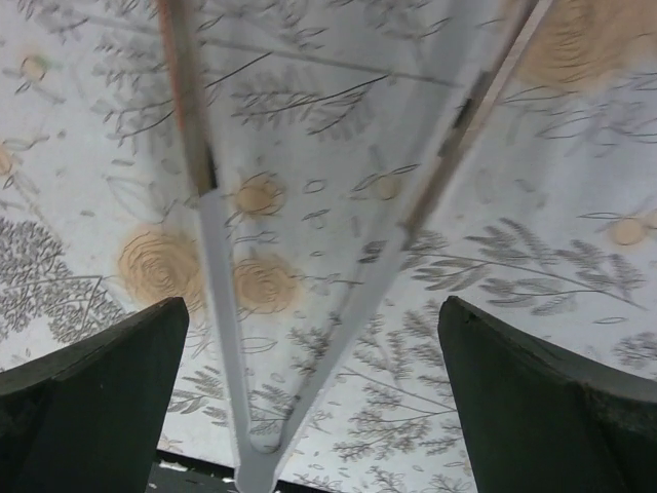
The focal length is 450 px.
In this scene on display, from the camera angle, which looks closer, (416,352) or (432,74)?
(432,74)

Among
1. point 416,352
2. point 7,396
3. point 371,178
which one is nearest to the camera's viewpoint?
point 7,396

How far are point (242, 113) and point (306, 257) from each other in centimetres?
5.9

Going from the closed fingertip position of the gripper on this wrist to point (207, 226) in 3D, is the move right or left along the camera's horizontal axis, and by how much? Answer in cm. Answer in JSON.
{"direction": "left", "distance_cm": 4.2}

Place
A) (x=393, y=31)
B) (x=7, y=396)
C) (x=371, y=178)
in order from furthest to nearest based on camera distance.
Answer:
(x=371, y=178) > (x=393, y=31) > (x=7, y=396)

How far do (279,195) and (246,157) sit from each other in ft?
0.060

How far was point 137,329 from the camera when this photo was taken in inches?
4.29

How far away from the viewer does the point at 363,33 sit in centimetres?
14.2

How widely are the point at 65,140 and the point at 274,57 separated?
8.6cm

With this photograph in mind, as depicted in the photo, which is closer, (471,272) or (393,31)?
(393,31)

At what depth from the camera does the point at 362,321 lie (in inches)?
7.39

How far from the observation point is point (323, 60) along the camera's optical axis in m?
0.146

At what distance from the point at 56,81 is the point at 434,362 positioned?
0.603 feet

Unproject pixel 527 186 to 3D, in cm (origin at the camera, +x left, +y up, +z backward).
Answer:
(-7.0, 2.1, -15.9)

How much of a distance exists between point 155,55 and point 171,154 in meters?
0.034

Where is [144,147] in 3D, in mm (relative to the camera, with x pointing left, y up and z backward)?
(68, 37, -162)

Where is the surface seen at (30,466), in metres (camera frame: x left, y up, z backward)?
(0.047, -0.035, -0.067)

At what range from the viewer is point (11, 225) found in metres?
0.180

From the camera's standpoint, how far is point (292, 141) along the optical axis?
0.158 m

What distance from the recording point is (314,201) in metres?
0.167

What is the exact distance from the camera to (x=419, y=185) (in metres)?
0.162

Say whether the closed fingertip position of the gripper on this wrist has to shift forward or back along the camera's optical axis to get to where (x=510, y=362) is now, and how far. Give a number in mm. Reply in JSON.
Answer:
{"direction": "back", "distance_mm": 54}

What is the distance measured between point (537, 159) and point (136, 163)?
145 millimetres

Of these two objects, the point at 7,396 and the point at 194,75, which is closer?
the point at 7,396

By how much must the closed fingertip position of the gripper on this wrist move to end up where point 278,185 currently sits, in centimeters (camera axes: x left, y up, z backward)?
(1.3, 4.3, -1.6)

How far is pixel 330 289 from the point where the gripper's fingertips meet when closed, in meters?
0.034

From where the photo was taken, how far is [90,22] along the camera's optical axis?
0.477 feet
